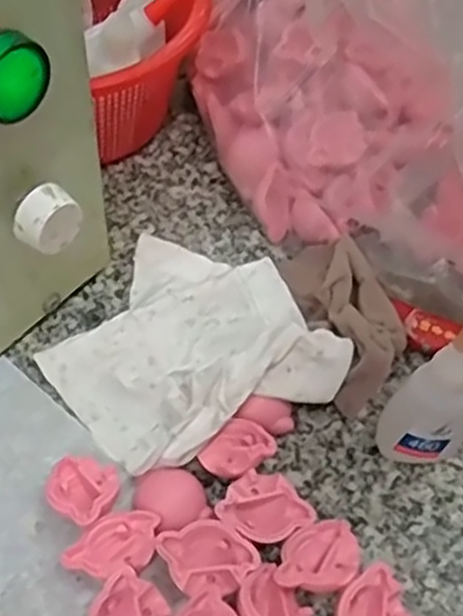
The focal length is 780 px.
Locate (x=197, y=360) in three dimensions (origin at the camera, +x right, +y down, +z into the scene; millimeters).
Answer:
(-15, 24, 351)

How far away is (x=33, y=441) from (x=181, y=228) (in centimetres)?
13.9

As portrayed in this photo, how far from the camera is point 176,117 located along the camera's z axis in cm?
46.1

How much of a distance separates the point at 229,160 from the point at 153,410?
14.5 cm

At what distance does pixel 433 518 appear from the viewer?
32.0cm

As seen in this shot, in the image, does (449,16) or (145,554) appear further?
(449,16)

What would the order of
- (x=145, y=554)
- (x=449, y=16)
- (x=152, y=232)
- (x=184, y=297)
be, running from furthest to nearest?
(x=152, y=232)
(x=184, y=297)
(x=449, y=16)
(x=145, y=554)

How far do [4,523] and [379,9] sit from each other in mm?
278

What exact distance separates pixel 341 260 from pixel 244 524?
12.8cm

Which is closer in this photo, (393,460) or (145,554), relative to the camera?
(145,554)

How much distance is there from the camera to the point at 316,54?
0.408 metres

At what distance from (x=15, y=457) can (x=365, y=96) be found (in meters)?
0.256

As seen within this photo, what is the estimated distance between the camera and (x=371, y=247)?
15.24 inches

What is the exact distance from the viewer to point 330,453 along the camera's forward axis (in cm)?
33.6

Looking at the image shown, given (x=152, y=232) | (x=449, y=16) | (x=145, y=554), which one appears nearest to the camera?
(x=145, y=554)

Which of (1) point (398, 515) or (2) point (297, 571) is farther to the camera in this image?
(1) point (398, 515)

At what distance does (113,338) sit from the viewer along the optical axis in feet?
1.147

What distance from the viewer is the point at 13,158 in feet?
0.952

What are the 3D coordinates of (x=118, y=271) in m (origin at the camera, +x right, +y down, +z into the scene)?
(-0.056, -0.018, 0.388)

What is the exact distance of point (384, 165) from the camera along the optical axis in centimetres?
39.5

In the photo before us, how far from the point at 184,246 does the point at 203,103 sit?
0.276ft

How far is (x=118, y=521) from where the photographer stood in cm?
30.0

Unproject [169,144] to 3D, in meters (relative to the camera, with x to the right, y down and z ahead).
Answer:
(-0.035, -0.091, 0.445)
